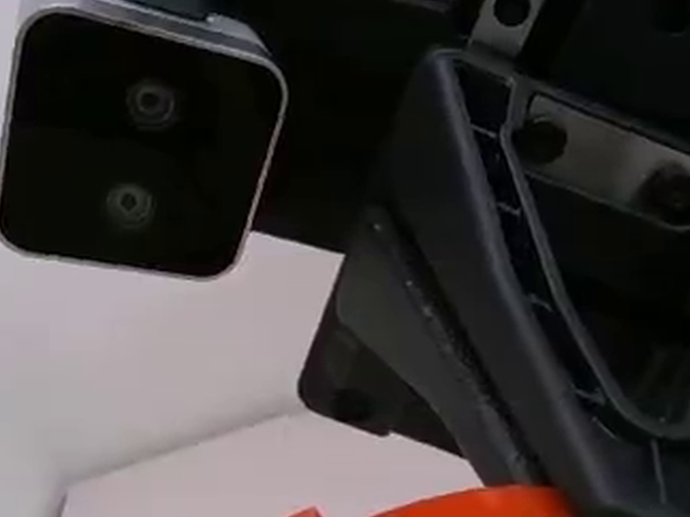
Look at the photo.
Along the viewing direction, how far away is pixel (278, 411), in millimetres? approximately 971 millimetres
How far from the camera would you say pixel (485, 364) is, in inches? approximately 3.7 inches
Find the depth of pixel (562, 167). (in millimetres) approximately 127 millimetres
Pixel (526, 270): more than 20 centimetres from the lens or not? no
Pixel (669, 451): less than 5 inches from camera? yes
